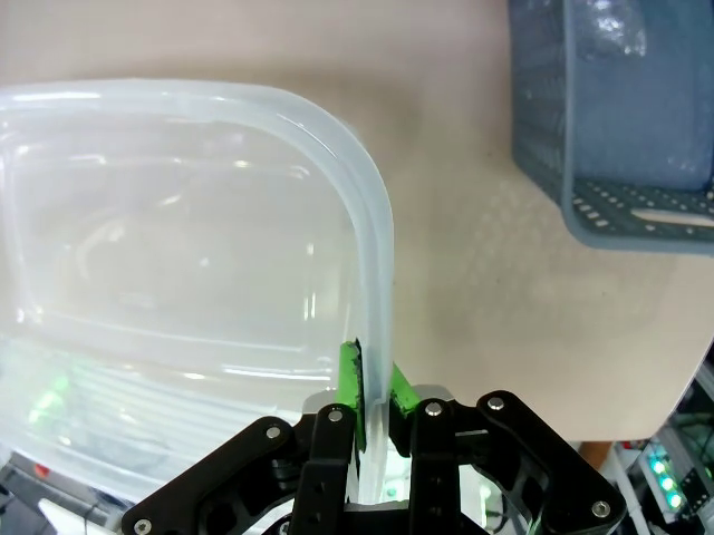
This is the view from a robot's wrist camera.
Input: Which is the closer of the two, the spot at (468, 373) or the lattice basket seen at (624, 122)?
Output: The lattice basket seen at (624, 122).
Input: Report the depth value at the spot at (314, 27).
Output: Approx. 244 mm.
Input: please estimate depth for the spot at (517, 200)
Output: Approx. 284 mm.
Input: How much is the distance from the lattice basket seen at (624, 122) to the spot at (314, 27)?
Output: Approx. 241 mm.
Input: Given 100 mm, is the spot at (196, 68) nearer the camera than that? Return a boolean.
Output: False
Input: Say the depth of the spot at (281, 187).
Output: Approx. 251 mm.
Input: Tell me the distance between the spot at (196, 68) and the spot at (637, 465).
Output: Approx. 2311 mm.
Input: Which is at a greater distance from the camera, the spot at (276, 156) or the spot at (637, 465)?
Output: The spot at (637, 465).
